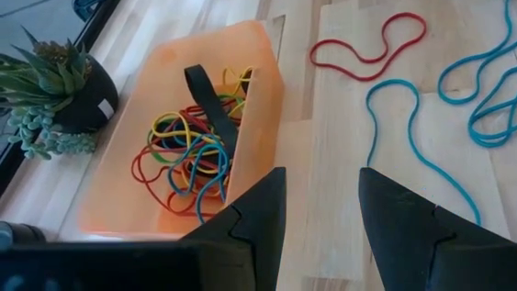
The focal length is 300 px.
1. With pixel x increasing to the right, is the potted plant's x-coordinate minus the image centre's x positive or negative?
negative
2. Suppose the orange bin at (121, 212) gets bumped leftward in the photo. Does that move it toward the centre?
no
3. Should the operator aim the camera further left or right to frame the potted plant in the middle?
left
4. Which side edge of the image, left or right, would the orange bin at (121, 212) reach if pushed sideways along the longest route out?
right
